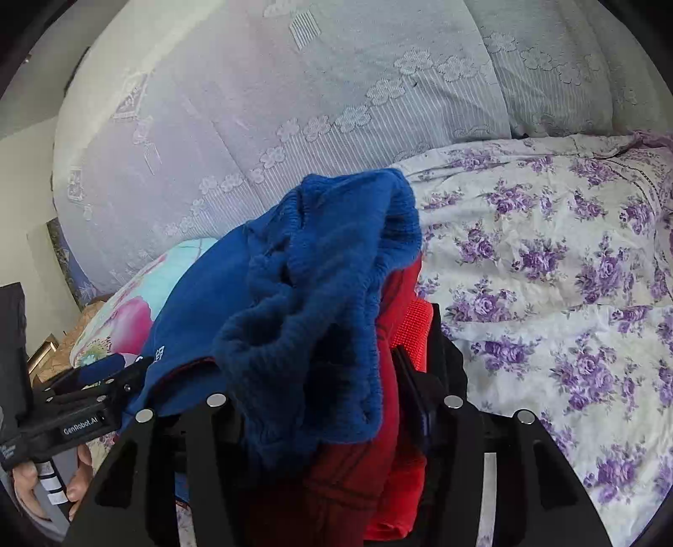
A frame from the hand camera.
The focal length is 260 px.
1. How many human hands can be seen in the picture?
There is one hand visible.
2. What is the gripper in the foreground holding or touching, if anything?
It appears to be holding a bundle of folded clothes or cloths.
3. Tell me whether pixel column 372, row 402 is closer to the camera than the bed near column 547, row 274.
yes
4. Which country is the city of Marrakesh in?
Morocco
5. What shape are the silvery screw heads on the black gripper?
Round
